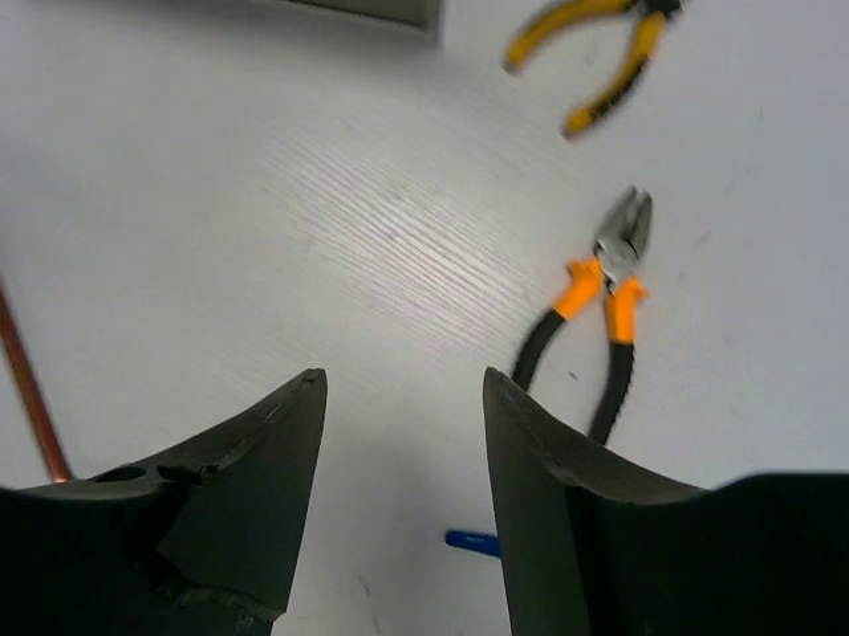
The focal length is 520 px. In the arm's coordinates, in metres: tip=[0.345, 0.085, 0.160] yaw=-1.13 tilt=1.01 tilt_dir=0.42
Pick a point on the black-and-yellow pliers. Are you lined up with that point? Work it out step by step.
Black-and-yellow pliers: at (532, 33)
Where the gripper would land if it went straight down: (406, 387)
Error right in the picture ≈ 0.070 m
Error up in the picture ≈ 0.202 m
Picture right, in the arm's axes = (cos(yaw), sin(yaw)) = (cos(-1.13), sin(-1.13)) = (0.427, -0.904)
Picture up, in the arm's axes = (-sin(yaw), cos(yaw)) = (0.904, 0.427)
Move = error right × picture right + error up × picture up = 0.070 × (0.427, -0.904) + 0.202 × (0.904, 0.427) = (0.212, 0.023) m
Target = tip + move = (0.345, 0.085) + (0.212, 0.023) = (0.557, 0.108) m
Distance to move = √(0.212² + 0.023²) = 0.213 m
Lined up (within 0.02 m)? 0.213 ≥ 0.02, so no
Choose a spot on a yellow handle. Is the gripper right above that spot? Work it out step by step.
Yellow handle: at (588, 278)
Where the gripper would land if it went straight down: (406, 387)
Error right in the picture ≈ 0.099 m
Error up in the picture ≈ 0.060 m
Picture right, in the arm's axes = (cos(yaw), sin(yaw)) = (cos(-1.13), sin(-1.13)) = (0.427, -0.904)
Picture up, in the arm's axes = (-sin(yaw), cos(yaw)) = (0.904, 0.427)
Move = error right × picture right + error up × picture up = 0.099 × (0.427, -0.904) + 0.060 × (0.904, 0.427) = (0.097, -0.064) m
Target = tip + move = (0.345, 0.085) + (0.097, -0.064) = (0.442, 0.021) m
Distance to move = √(0.097² + (-0.064)²) = 0.116 m
Lined up (within 0.02 m)? 0.116 ≥ 0.02, so no
